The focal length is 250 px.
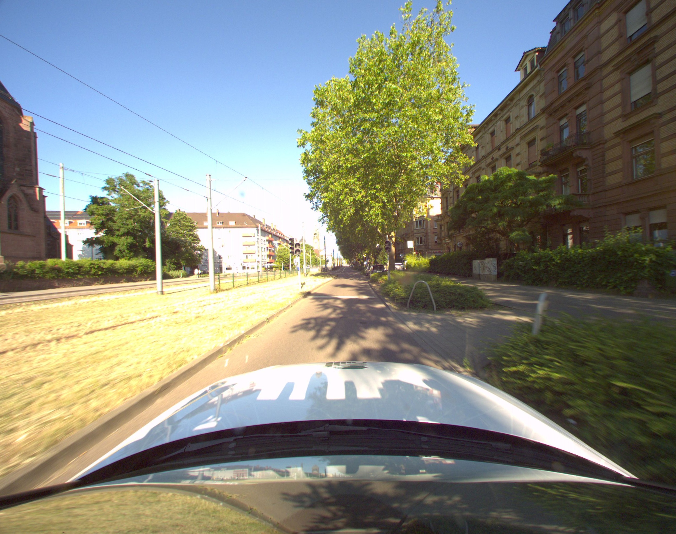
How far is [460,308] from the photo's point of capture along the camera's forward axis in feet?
27.2

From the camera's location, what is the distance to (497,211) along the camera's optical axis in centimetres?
1445

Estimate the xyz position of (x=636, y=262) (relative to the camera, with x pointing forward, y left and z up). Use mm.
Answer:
(8350, -9709, 96)

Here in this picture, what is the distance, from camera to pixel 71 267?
2736 cm

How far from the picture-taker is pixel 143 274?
36982 mm

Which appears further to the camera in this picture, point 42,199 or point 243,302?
point 42,199

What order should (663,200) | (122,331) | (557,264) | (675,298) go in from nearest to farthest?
(122,331) < (675,298) < (557,264) < (663,200)

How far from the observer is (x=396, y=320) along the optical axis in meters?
6.93

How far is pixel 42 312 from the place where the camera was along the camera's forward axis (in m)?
9.64

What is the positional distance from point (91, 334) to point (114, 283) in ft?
111

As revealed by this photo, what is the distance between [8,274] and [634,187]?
46.5 meters

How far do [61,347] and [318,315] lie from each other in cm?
555

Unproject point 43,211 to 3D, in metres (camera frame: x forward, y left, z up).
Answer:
(30.33, 35.91, 6.37)

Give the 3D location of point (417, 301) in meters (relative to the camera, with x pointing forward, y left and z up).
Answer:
(8.90, -2.64, -1.24)

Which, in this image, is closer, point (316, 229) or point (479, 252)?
point (479, 252)

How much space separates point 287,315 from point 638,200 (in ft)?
62.9

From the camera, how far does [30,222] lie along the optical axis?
29.1 meters

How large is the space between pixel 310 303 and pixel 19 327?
27.4 feet

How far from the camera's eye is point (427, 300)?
8.62 m

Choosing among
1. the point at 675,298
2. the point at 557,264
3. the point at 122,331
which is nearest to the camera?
the point at 122,331

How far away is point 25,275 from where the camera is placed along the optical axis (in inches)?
924

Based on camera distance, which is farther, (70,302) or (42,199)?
(42,199)

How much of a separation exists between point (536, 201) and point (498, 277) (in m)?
5.28
